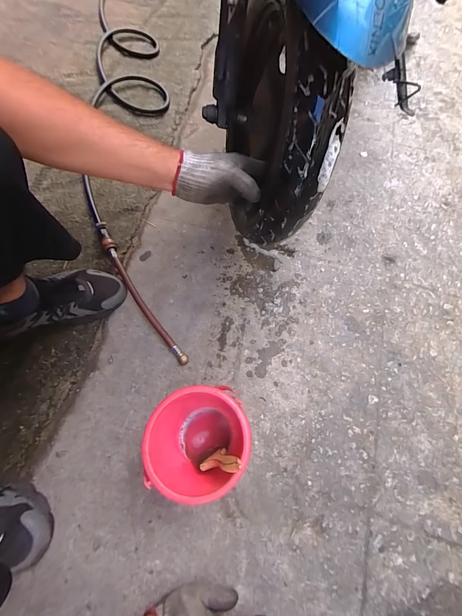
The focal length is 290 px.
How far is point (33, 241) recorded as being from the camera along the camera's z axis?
0.320m

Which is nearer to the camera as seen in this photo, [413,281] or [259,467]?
[259,467]

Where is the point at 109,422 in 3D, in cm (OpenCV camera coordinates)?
(-22.6, 21.7, 57.0)

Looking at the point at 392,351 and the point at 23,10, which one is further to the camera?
the point at 23,10

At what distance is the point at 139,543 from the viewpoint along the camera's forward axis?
1.619 ft

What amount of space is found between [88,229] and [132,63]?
2.085ft

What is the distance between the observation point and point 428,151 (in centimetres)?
79.7

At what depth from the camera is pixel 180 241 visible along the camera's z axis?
720 mm

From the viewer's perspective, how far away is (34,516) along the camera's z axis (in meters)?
0.497

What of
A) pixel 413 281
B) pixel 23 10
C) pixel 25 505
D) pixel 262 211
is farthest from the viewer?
pixel 23 10

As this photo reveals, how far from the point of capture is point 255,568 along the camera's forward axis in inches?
18.70

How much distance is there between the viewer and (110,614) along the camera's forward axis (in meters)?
0.463

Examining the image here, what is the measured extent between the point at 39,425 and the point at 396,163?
3.467 ft

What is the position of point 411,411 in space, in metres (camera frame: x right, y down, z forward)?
(0.345, 0.196, 0.532)

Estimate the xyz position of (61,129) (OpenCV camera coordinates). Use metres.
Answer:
(-0.185, -0.198, 0.335)

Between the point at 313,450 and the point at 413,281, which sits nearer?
the point at 313,450

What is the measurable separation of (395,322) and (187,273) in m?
0.473

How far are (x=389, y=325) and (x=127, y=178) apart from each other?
0.561 meters

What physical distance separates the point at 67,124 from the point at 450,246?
79.4 centimetres

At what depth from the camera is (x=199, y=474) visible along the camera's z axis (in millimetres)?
480

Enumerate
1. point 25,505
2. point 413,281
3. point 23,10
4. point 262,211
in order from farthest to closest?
1. point 23,10
2. point 413,281
3. point 25,505
4. point 262,211

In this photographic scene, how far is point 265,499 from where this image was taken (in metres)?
0.506

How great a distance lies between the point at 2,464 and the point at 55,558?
0.184m
